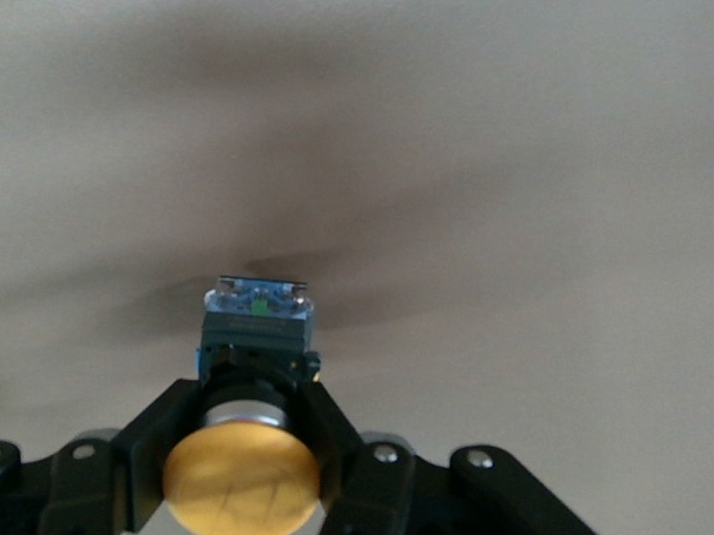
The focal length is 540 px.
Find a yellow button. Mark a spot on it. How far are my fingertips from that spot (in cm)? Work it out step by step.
Where the fingertips would meet: pixel (251, 408), depth ≈ 16.4 cm
Yellow button: pixel (242, 481), depth ≈ 11.6 cm
Ahead = object depth − fingertip depth = 11.6 − 16.4 = -4.8 cm
Right of the fingertips ≈ 0.1 cm
Down from the fingertips ≈ -0.1 cm
Straight-line distance = √(ahead² + right² + down²) = √((-4.8)² + 0.1² + (-0.1)²) = 4.8 cm
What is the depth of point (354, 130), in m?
0.182
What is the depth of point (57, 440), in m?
0.225
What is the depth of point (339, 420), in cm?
12.6
